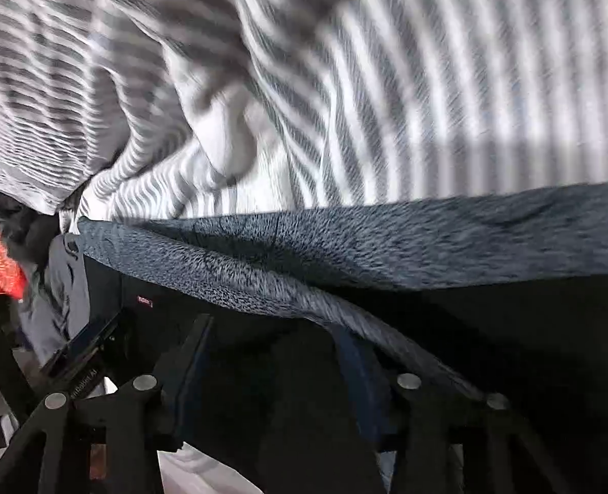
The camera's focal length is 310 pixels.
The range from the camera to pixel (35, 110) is 19.4 cm.
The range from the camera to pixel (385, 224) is 12.4 cm.
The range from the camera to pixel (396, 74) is 11.6 cm.
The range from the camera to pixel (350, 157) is 14.1 cm.
